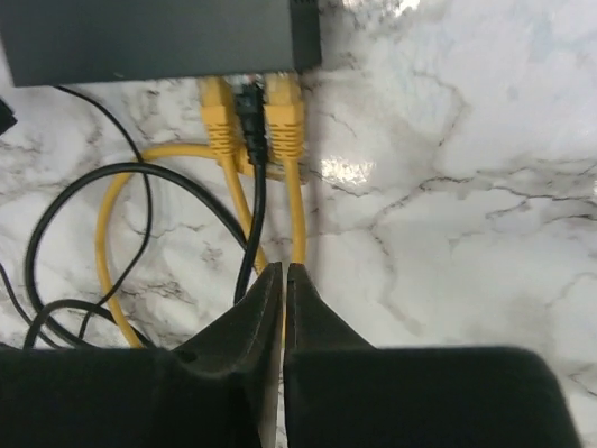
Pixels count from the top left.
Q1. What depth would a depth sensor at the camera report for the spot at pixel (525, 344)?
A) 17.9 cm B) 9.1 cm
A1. A

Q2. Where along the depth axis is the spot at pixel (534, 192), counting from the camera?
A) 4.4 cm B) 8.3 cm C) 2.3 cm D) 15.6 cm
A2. D

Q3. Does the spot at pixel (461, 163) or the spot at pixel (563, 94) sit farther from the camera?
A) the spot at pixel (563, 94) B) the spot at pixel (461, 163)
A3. B

